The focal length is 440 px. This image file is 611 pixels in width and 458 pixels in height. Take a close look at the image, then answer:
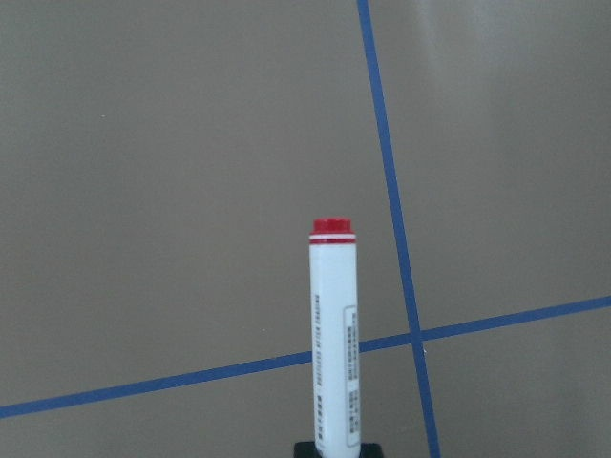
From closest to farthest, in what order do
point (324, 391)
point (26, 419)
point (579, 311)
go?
1. point (324, 391)
2. point (26, 419)
3. point (579, 311)

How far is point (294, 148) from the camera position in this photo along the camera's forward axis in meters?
0.409

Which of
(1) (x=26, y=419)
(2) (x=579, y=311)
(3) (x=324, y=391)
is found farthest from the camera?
(2) (x=579, y=311)

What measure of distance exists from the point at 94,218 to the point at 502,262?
37.9cm

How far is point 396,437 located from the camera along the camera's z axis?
413mm

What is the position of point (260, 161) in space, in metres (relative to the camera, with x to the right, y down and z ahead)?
(-0.042, -0.063, 0.406)

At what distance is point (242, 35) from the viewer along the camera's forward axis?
0.406 meters

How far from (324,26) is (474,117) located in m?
0.167

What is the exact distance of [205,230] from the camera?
40.1cm

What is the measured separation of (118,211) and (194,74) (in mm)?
141

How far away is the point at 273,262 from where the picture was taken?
406mm

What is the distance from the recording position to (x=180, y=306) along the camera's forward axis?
39.9 centimetres

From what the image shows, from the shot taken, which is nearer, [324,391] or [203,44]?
[324,391]

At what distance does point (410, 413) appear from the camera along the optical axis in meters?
0.415

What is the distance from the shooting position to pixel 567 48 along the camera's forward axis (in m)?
0.431

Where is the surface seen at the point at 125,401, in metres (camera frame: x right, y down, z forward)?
(-0.160, 0.152, 0.394)

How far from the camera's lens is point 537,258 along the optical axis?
426 millimetres

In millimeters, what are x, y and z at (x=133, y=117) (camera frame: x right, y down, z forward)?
(-155, -102, 397)

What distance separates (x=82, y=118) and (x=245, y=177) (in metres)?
0.153

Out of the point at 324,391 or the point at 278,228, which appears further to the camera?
the point at 278,228

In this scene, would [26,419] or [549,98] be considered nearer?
[26,419]

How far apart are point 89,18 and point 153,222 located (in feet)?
0.630
